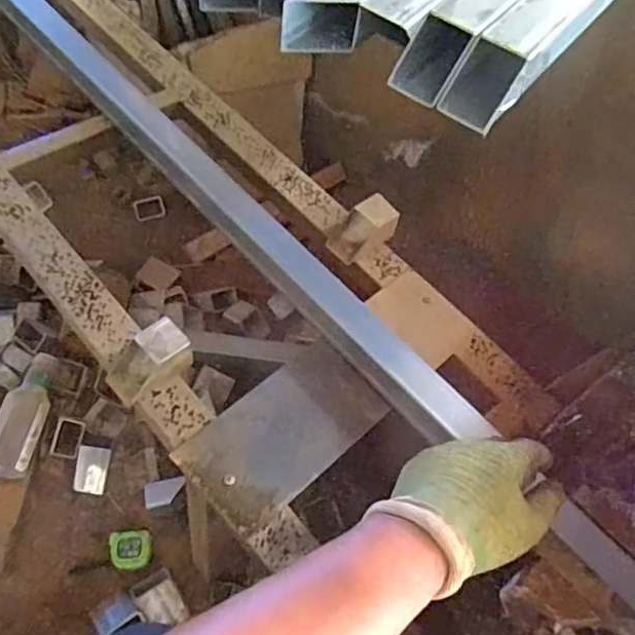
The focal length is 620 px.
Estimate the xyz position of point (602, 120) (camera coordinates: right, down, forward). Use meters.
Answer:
(0.414, -0.285, 0.939)

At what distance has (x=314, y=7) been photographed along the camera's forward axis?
0.470 m

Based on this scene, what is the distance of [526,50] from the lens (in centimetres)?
44.0

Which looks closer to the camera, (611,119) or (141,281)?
(611,119)

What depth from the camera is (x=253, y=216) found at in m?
0.706

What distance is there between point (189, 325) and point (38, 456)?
1.097ft

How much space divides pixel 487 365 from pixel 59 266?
47.4 centimetres

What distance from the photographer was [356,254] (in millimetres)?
733

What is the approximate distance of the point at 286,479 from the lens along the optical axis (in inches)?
22.56

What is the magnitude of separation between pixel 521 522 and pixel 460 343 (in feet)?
0.895

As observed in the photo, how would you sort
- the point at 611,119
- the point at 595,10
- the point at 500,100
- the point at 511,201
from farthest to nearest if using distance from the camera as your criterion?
the point at 511,201
the point at 611,119
the point at 595,10
the point at 500,100

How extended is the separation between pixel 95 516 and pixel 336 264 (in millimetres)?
556

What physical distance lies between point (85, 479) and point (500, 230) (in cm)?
83.1

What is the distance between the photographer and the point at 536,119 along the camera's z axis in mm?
1007

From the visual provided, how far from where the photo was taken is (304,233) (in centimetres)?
77.4

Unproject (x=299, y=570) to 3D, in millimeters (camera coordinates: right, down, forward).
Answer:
(-12, 167, 403)

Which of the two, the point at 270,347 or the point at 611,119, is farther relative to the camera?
the point at 270,347

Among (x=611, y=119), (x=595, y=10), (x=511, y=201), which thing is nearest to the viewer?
(x=595, y=10)

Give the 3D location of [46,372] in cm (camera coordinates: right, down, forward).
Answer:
(-44.4, 9.0, 100.0)

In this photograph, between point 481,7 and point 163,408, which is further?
point 163,408

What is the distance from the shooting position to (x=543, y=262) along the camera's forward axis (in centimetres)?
109.6

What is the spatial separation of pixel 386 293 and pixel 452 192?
22.04 inches

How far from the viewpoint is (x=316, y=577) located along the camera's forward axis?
39.5 centimetres
